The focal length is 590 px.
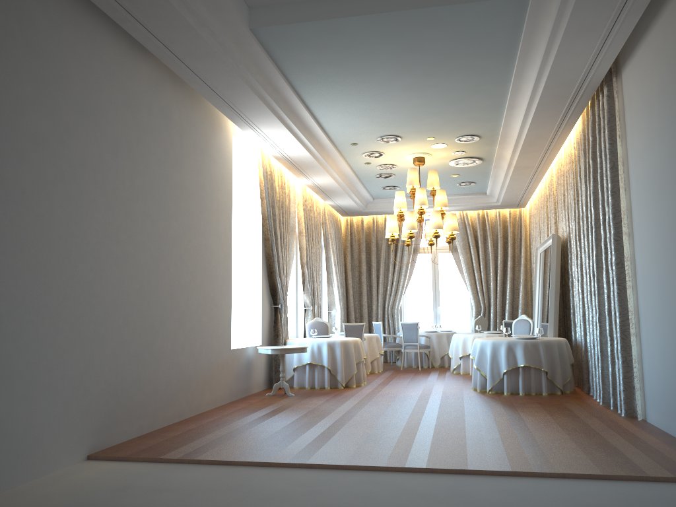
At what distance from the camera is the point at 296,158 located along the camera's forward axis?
34.4 feet

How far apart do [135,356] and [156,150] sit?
7.67ft

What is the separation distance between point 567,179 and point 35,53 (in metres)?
8.38

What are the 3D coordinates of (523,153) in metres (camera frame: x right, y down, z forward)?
(3.27, -1.77, 10.35)

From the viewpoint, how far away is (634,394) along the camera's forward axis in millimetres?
6915

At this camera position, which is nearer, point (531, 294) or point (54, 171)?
point (54, 171)

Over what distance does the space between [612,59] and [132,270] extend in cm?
577

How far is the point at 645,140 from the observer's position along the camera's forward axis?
632 centimetres

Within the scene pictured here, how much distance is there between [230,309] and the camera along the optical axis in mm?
8759

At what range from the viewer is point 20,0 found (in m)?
4.67

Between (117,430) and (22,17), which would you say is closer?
(22,17)

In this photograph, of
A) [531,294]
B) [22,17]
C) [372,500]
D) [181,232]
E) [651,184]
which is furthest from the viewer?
[531,294]

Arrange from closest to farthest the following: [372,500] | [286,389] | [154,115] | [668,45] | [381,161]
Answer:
[372,500] < [668,45] < [154,115] < [286,389] < [381,161]

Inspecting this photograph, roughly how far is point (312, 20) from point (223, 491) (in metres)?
4.64

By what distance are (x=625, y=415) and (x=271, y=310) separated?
236 inches

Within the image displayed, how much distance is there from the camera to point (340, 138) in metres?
10.2

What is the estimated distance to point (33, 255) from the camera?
472 cm

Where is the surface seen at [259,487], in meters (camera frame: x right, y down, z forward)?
(-0.59, 1.74, 4.35)

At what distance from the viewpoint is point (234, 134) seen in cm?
914

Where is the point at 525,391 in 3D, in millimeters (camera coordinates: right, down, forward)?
(2906, 2130, 9060)

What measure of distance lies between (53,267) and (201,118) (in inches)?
143

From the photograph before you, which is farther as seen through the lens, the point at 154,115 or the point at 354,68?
the point at 354,68

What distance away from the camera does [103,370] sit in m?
5.59
